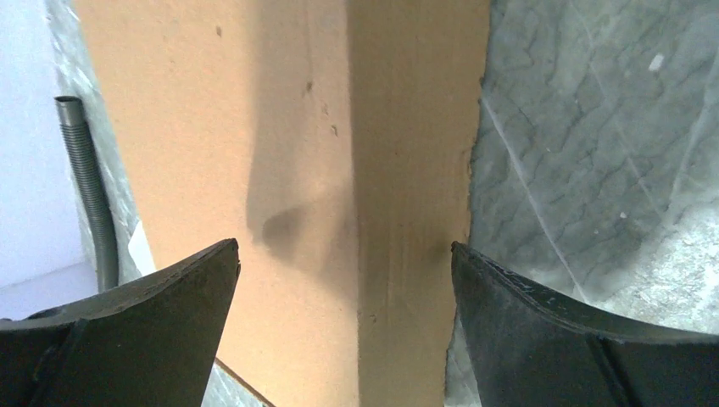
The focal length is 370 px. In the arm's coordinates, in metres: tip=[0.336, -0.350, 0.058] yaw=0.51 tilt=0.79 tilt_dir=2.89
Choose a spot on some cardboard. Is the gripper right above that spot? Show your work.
Cardboard: pixel (292, 108)
Where the gripper would land: (343, 248)
Error right in the picture ≈ -0.004 m
Error up in the picture ≈ 0.057 m
Picture right, in the arm's axes = (cos(yaw), sin(yaw)) = (cos(0.51), sin(0.51)) = (0.873, 0.488)
Picture up, in the arm's axes = (-sin(yaw), cos(yaw)) = (-0.488, 0.873)
Move = error right * picture right + error up * picture up = -0.004 * (0.873, 0.488) + 0.057 * (-0.488, 0.873) = (-0.031, 0.048) m
Target = tip + move = (0.336, -0.350) + (-0.031, 0.048) = (0.305, -0.302) m
Length of the move = sqrt((-0.031)^2 + 0.048^2) = 0.057 m
Lined up (within 0.02 m)? 0.057 >= 0.02, so no
